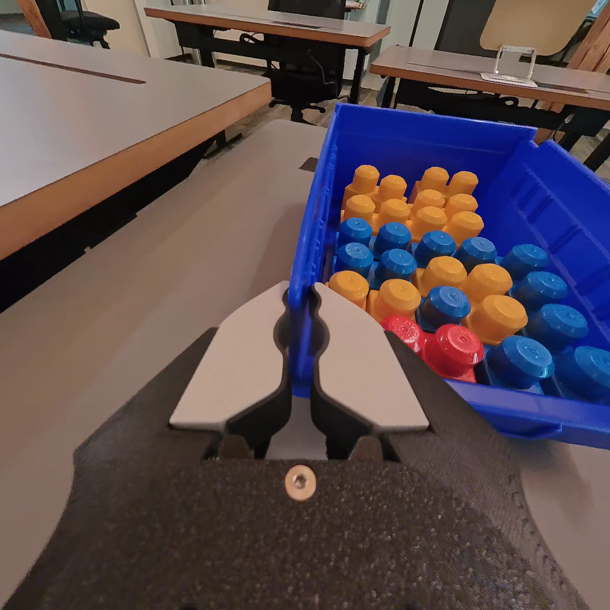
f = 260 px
- depth at pixel column 96, row 58 (mm): 494
- depth at pixel column 428, row 15 (mm): 3714
- depth at pixel column 548, row 154 (mm): 228
- depth at pixel column 162, row 112 (mm): 333
- depth at pixel column 282, row 376 (mm): 75
- depth at pixel column 436, row 404 (mm): 69
